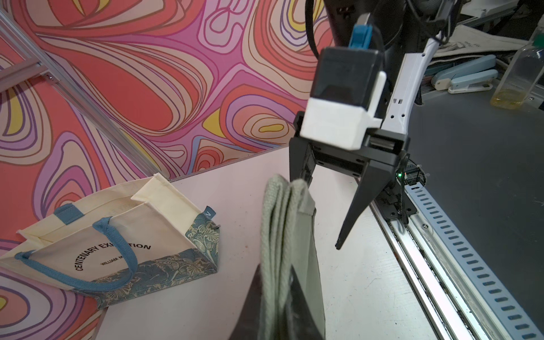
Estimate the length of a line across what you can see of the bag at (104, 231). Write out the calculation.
Real size ≈ 27.9 cm
Endpoints: (93, 193), (126, 299)
Size in pixels = √((126 - 93)² + (299 - 193)²) = 111 px
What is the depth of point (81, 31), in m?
0.485
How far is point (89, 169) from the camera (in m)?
0.580
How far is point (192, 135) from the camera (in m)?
0.713
